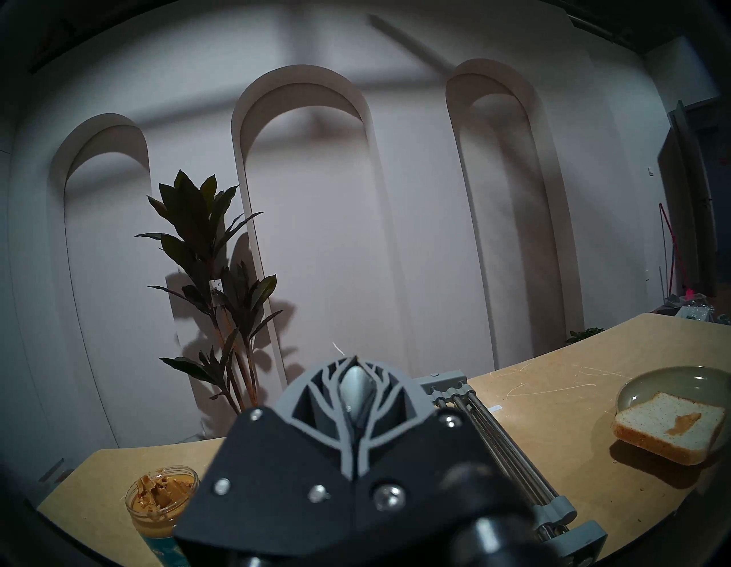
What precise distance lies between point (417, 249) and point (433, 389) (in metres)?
1.373

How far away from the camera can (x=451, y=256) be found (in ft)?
5.403

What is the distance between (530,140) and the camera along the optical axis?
1.920m

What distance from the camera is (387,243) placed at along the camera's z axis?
1.772 metres

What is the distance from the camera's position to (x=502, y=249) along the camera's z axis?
1.902m

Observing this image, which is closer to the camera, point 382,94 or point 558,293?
point 382,94

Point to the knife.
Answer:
[353, 390]

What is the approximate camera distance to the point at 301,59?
58.34 inches

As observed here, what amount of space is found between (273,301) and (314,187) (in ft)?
2.467

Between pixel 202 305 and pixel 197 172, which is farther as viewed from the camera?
pixel 197 172

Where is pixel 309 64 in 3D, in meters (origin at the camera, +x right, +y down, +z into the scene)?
(-0.295, -1.278, 1.490)

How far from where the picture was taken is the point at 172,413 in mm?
1600

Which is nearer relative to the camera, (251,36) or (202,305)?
(202,305)

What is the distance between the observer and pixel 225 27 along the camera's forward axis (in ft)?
4.609

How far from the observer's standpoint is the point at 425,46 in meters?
1.589

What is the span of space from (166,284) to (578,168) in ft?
9.111

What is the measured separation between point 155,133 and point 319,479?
1.950m

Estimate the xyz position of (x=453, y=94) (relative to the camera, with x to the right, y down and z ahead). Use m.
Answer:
(0.674, -1.331, 1.828)
